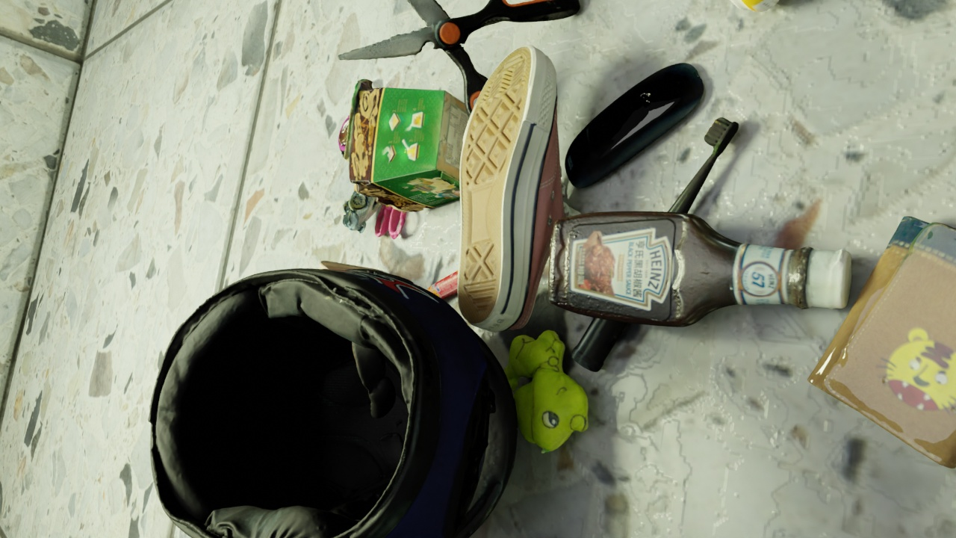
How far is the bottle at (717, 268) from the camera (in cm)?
46.7
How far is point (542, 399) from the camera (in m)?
0.551
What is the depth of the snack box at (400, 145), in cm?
69.1
